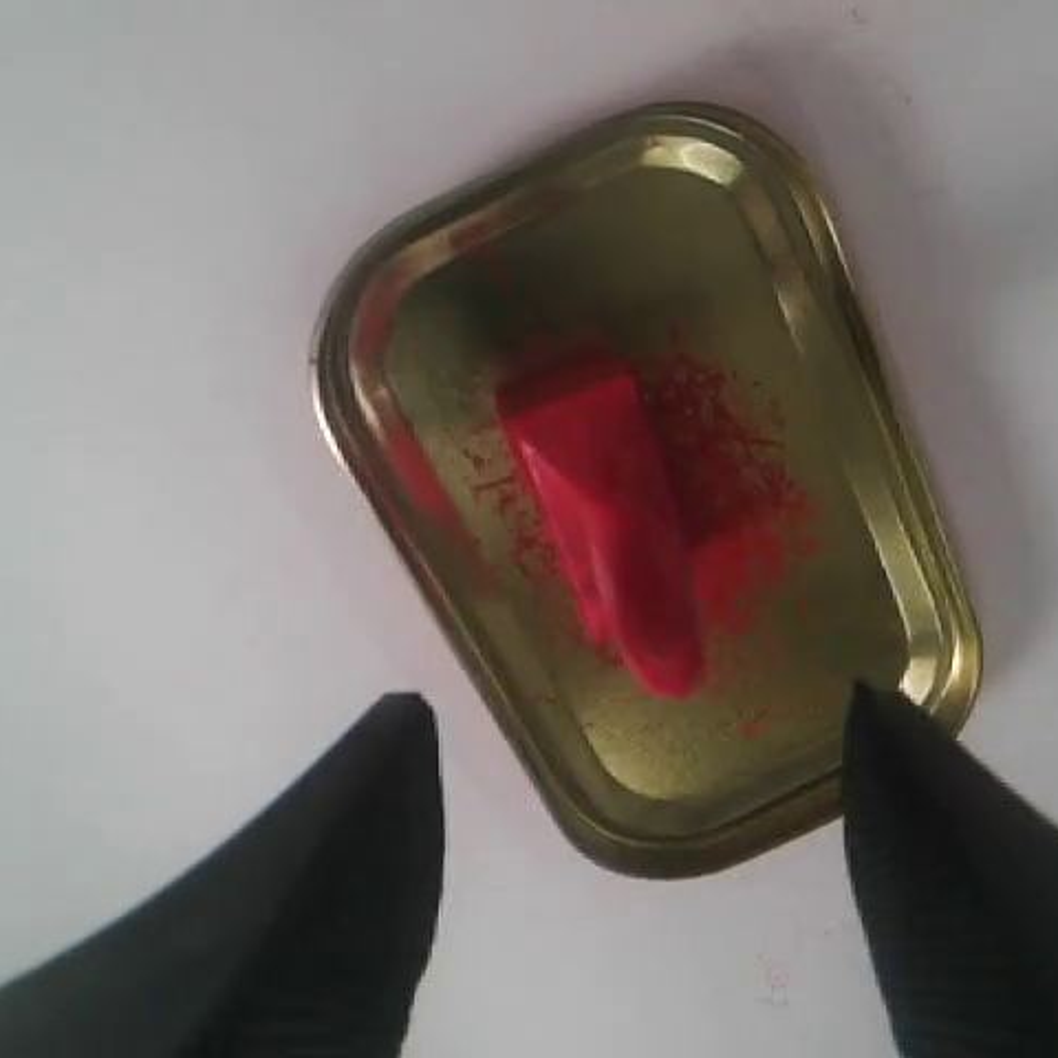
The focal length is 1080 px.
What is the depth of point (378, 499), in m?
0.171
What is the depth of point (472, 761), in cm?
19.7
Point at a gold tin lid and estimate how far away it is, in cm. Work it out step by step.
Pixel: (849, 419)
Edge pixels: (432, 610), (887, 383)
Size in pixels = sqrt((887 - 432)^2 + (610 - 383)^2) = 508 px
True size ≈ 8.5 cm
Depth = focal length * true size / size in pixels = 1080 * 8.5 / 508 = 18.1 cm
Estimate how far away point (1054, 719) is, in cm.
21.6
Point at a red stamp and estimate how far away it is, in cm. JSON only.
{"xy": [602, 525], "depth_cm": 14.7}
